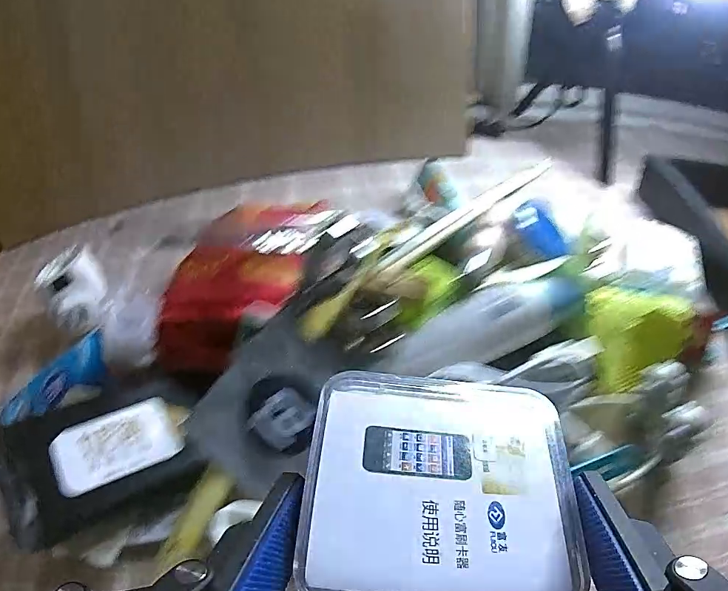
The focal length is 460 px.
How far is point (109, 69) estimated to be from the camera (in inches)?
14.08

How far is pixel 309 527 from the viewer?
9.3 centimetres

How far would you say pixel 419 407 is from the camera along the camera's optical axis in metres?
0.116

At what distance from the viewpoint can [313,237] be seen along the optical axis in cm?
28.4

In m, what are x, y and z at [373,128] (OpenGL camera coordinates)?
(0.004, 0.161, -0.420)

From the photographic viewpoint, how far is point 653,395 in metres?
0.208

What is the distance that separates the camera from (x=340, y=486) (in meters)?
0.100

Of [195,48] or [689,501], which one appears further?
[195,48]

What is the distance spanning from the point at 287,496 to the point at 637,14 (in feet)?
2.238

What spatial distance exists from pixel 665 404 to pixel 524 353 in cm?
8.5

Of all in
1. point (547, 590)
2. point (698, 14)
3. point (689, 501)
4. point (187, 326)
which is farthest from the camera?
point (698, 14)

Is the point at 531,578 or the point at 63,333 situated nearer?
the point at 531,578

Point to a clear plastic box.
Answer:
(442,491)

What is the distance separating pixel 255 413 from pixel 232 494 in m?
0.043

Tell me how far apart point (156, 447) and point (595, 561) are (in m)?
0.212

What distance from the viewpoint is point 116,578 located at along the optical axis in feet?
0.621

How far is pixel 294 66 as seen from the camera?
381 mm

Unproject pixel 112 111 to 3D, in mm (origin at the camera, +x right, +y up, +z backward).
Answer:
(-258, 189, -380)
